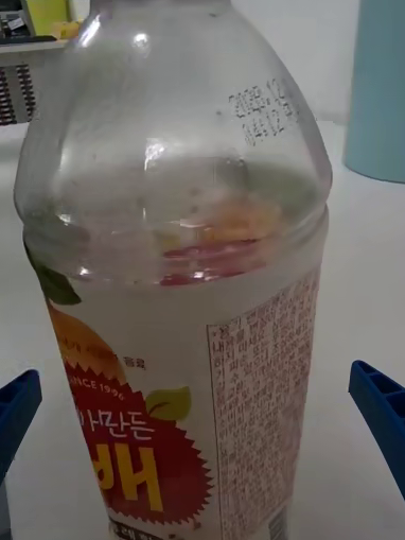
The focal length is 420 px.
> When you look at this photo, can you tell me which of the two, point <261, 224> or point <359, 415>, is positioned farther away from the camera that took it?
I think point <359, 415>.
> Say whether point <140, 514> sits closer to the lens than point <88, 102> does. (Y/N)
N
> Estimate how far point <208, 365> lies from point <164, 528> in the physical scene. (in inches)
That's roughly 2.4 inches.
